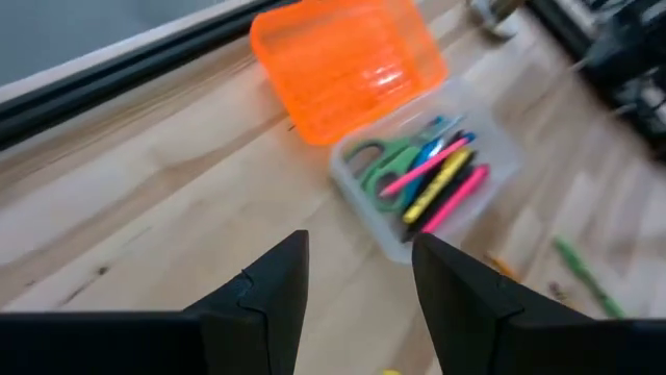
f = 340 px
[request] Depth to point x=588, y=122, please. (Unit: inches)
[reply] I'd say 21.7 inches.
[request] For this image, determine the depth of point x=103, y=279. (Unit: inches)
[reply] That's 9.2 inches.
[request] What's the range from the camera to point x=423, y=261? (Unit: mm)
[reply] The depth is 95 millimeters.
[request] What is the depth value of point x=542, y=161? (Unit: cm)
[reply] About 46.9 centimeters from the camera.
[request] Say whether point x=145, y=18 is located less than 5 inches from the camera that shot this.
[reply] No.
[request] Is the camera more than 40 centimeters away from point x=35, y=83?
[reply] No.
